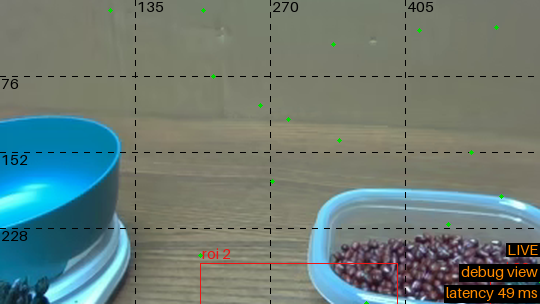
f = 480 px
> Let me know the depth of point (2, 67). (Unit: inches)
Roughly 26.8 in.
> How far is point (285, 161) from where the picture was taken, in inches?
Roughly 21.2 in.
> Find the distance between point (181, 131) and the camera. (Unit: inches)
Roughly 24.4 in.
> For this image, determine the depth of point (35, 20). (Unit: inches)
Roughly 25.2 in.
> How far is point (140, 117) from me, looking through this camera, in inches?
Roughly 26.1 in.
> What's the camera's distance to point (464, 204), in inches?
Roughly 13.2 in.
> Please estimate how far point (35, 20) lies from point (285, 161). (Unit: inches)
Roughly 15.8 in.
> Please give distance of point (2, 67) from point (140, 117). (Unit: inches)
Roughly 8.7 in.
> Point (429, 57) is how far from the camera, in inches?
Roughly 22.5 in.
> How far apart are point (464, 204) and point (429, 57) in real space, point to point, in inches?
Roughly 11.3 in.
